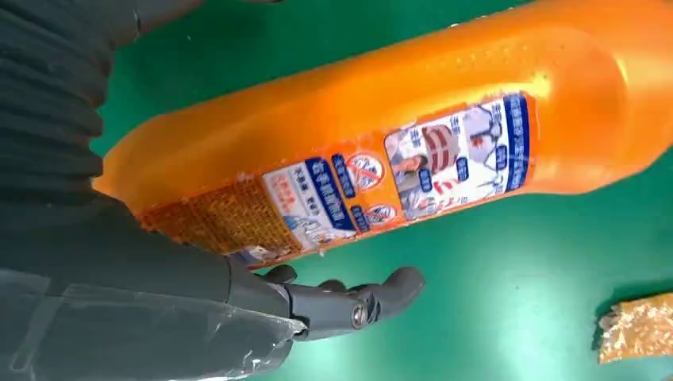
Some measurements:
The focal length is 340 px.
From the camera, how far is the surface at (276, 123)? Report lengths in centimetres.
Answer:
12.2cm
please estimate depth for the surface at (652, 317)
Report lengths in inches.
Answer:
10.7in
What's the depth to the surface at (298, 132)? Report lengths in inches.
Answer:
4.8in
